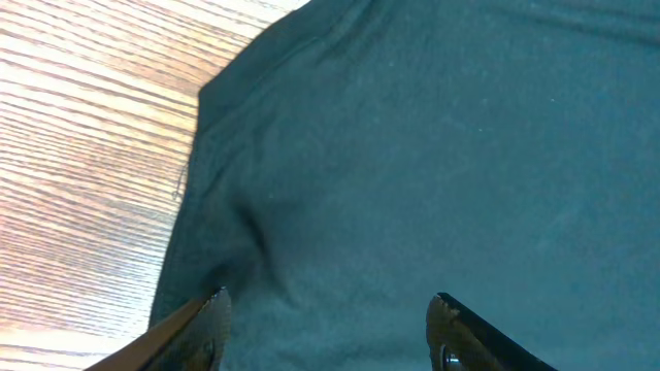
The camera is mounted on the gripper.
1. how far from the cloth located at [425, 158] are the gripper tips right now
I need it in m. Tell me briefly.
From the fingertips, the distance to the cloth located at [425, 158] comes to 0.149 m.
